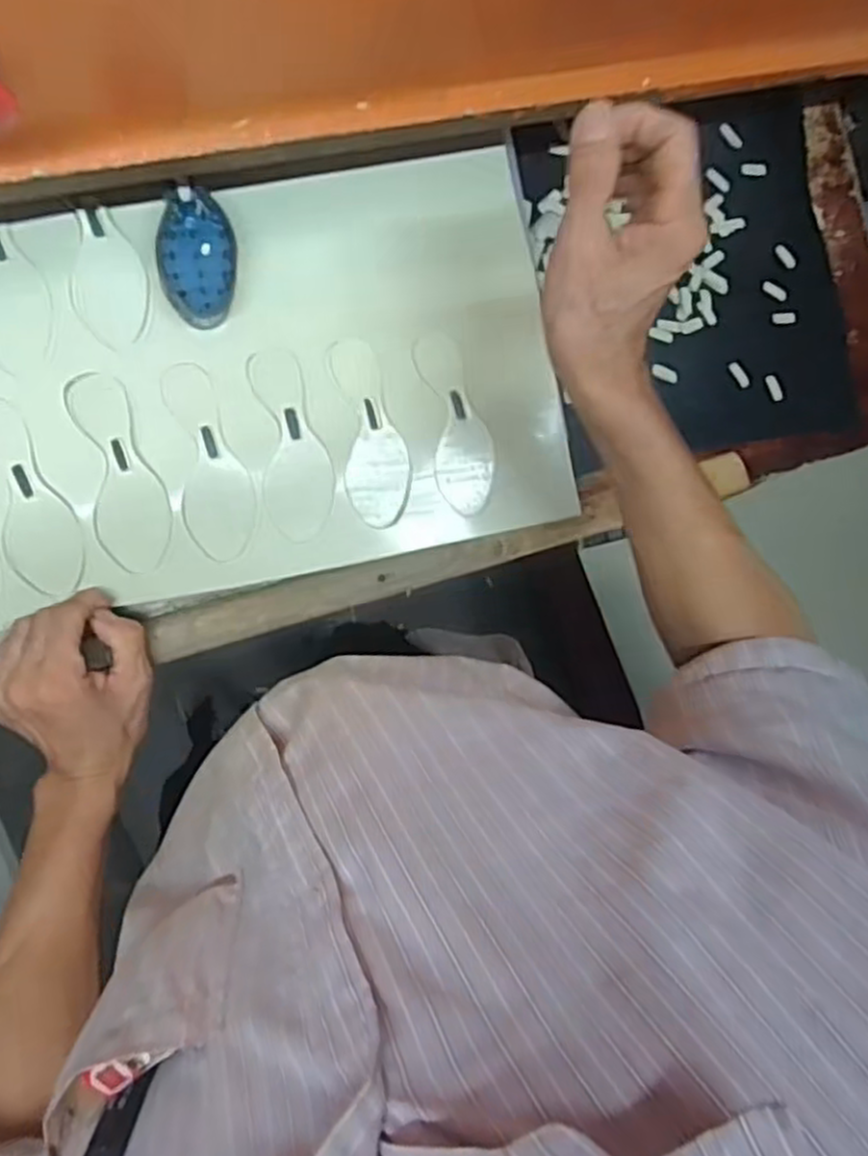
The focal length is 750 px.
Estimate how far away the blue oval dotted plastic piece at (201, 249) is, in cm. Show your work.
Endpoints: (199, 187), (192, 326)
True span ≈ 9.0 cm
Span in pixels = √((199 − 192)² + (326 − 187)²) = 139 px
Depth = focal length × true span / span in pixels = 750 × 9.0 / 139 = 48.6 cm
